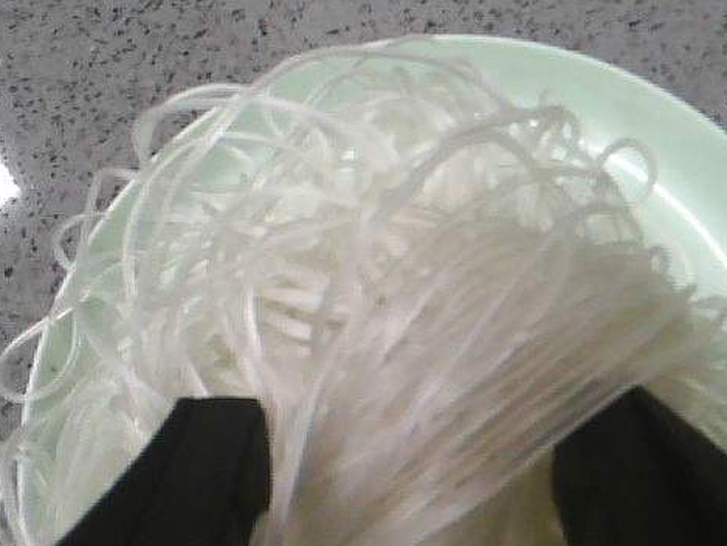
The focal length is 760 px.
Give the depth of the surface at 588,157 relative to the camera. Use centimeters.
Around 19.2cm.
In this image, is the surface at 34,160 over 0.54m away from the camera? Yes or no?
No
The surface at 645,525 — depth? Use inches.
The surface at 645,525 sits about 3.5in away.
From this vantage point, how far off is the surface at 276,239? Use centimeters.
That's 13.2cm.
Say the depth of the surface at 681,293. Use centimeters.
Its depth is about 11.9cm.
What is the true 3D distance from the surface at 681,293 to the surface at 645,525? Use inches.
Roughly 1.7in in a straight line.
